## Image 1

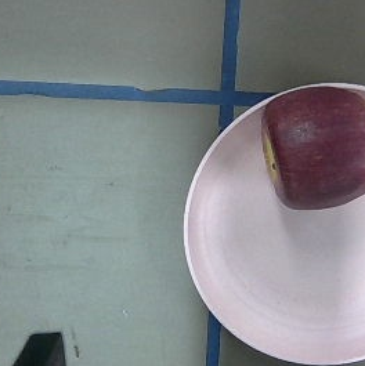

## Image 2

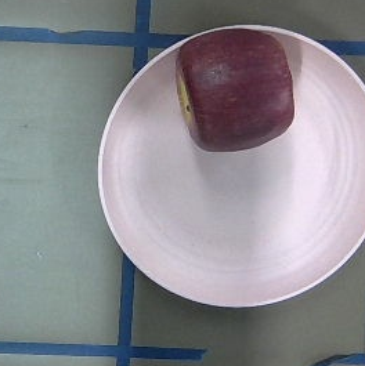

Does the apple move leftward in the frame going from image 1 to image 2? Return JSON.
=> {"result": "yes"}
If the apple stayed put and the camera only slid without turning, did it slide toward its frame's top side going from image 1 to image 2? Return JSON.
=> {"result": "no"}
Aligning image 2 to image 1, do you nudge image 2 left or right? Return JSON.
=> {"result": "right"}
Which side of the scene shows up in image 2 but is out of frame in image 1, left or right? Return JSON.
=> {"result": "right"}
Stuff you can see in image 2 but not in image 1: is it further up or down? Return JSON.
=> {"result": "down"}
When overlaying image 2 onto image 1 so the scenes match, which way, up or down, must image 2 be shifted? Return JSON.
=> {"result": "down"}
